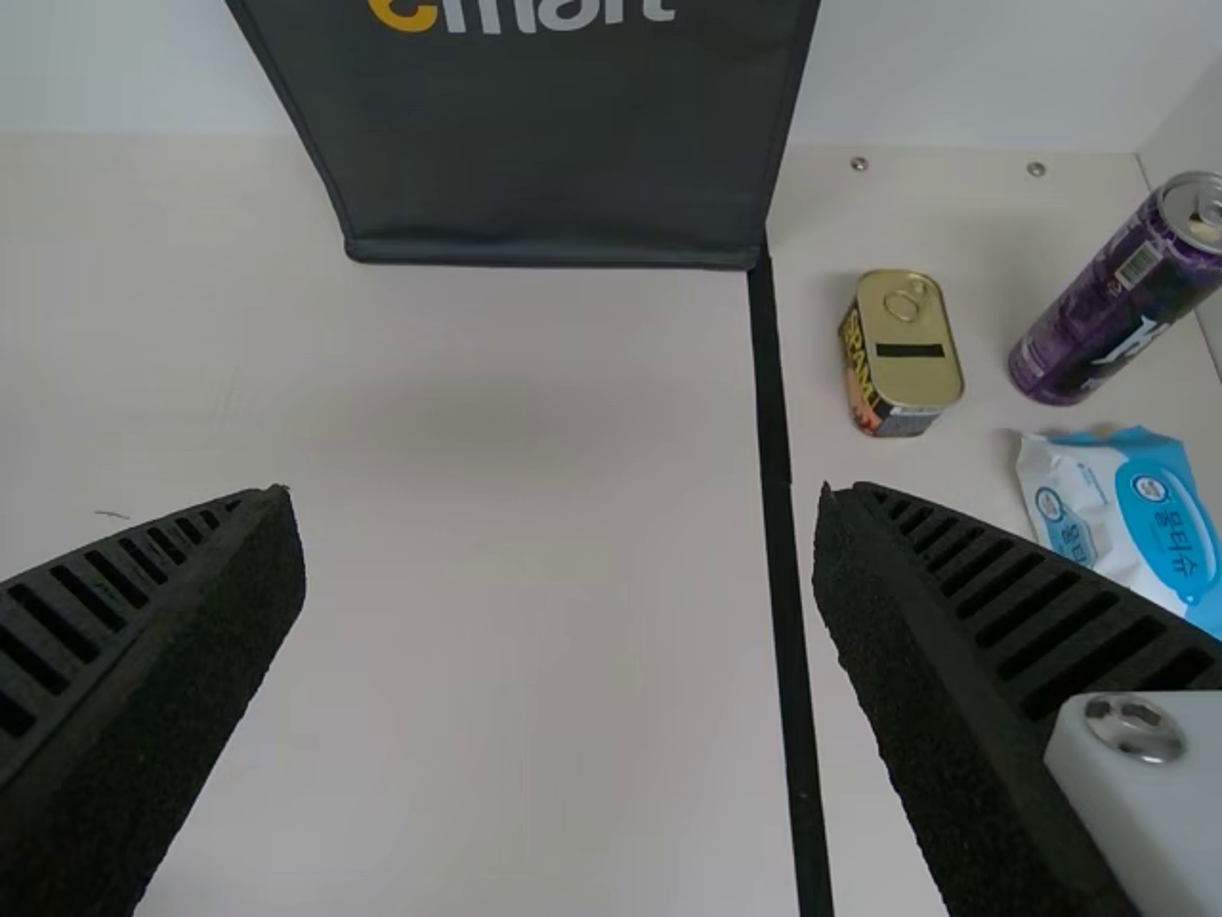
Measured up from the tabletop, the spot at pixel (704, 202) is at 5.6 centimeters.
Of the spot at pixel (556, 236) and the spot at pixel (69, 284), the spot at pixel (556, 236) is higher.
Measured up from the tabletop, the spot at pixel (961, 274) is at 0.0 centimeters.
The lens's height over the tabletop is 43.5 centimeters.
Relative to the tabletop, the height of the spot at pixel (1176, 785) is 37.4 centimeters.
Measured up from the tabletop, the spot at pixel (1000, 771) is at 36.6 centimeters.
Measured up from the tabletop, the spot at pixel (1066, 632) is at 35.6 centimeters.
